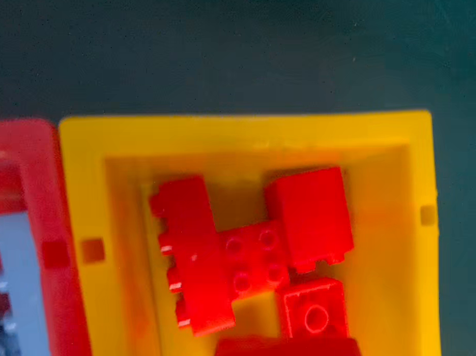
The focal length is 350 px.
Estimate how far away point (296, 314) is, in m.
0.17
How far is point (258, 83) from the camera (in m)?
0.19
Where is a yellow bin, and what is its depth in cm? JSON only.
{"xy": [125, 154], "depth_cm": 10.7}
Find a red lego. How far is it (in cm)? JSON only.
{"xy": [311, 302], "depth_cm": 16.6}
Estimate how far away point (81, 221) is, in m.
0.10
